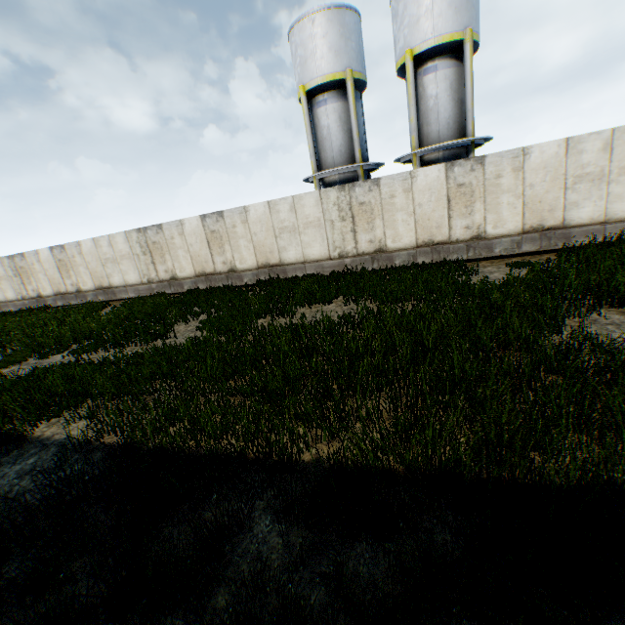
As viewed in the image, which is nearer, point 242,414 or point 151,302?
point 242,414

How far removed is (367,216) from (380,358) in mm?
9159

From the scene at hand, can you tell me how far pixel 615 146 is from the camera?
1002 centimetres

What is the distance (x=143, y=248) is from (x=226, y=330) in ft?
36.9

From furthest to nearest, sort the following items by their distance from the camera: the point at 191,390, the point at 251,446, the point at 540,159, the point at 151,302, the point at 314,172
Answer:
1. the point at 314,172
2. the point at 151,302
3. the point at 540,159
4. the point at 191,390
5. the point at 251,446

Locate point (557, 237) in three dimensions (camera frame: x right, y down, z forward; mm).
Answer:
(8782, -2682, 11219)

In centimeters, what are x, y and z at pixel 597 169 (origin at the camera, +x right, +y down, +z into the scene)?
(941, -473, 1033)

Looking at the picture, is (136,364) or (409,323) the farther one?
(136,364)

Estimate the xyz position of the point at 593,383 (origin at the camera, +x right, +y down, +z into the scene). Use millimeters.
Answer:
(3111, 785, 3463)

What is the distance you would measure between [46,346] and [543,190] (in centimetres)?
1800

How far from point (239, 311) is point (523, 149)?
441 inches

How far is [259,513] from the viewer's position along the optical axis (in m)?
3.16

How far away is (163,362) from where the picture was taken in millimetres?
6609

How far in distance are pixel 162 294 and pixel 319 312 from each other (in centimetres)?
1133

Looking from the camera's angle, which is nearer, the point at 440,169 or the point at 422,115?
the point at 440,169

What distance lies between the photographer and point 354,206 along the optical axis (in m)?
12.9

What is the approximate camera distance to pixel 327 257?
1398 centimetres

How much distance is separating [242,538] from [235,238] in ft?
44.9

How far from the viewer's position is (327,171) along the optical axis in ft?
58.0

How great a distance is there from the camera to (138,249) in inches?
666

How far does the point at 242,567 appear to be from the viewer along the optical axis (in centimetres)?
268

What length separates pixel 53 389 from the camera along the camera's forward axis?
21.6ft

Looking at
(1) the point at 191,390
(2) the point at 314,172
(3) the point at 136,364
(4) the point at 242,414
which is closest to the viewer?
(4) the point at 242,414
